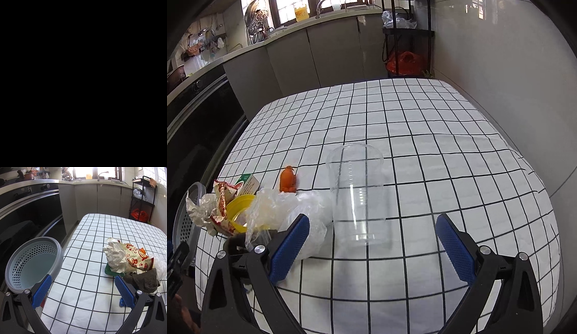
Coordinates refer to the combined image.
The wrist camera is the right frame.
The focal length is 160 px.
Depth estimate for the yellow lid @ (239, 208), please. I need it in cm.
Roughly 16.6 cm.
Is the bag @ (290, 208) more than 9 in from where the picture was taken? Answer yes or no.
No.
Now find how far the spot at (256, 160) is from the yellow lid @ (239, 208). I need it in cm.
Close to 14.7 cm.
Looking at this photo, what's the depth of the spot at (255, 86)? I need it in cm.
Maybe 69.0 cm.
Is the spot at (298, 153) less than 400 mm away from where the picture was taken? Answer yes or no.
Yes.
